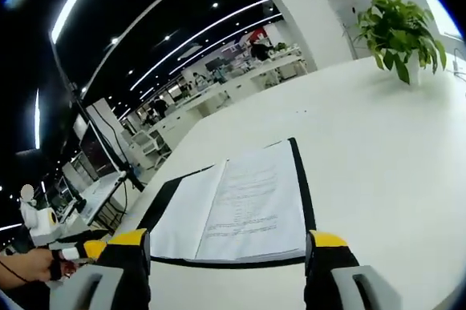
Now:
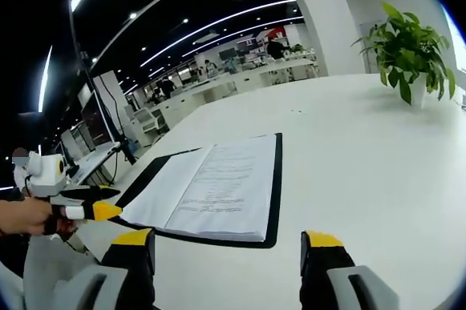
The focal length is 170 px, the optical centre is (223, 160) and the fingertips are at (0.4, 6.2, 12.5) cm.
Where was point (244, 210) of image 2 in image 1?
[279, 227]
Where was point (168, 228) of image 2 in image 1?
[201, 258]
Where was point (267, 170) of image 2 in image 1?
[291, 180]
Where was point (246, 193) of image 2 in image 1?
[277, 208]
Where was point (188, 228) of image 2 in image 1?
[224, 256]
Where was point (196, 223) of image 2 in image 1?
[231, 248]
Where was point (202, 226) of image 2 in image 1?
[239, 251]
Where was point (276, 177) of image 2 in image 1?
[302, 186]
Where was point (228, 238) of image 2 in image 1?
[271, 259]
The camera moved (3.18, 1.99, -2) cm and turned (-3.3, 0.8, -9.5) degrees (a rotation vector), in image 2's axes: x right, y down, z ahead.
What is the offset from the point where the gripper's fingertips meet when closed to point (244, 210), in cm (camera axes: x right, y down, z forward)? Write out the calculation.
Match in image 1: (279, 227)
Lens distortion: too large to triangulate
Depth ≈ 25.4 cm
Right of the camera ≈ 3.2 cm
Down from the camera ≈ 7.8 cm
From the fingertips = (right, down, depth) - fingertips = (3.2, 7.8, 25.4) - (0.4, 6.2, 12.5) = (2.8, 1.6, 12.9) cm
If I closed now, would that point be between the fingertips? no
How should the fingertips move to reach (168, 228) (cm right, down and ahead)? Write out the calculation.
Match in image 1: (201, 258)
Lens distortion: large, but it has little effect on this depth
Without the rotation = (201, 258) rotated by (3.3, -0.8, 9.5) degrees = (185, 241)
Disparity in x = 185 - 168 = 17 px
Pixels from centre = 185 - 223 = -38 px
Depth = (focal length × move right - pixels from centre × move ahead) / disparity = (170 × 3.18 - (-38) × (-2)) / 17 = (540.6 - 76) / 17 = 464.6 / 17 = 27.3 cm
Right of the camera ≈ -9.8 cm
Down from the camera ≈ 12.2 cm
From the fingertips = (right, down, depth) - fingertips = (-9.8, 12.2, 27.3) - (0.4, 6.2, 12.5) = (-10.2, 6.0, 14.8) cm
If I closed now, would that point be between the fingertips? no
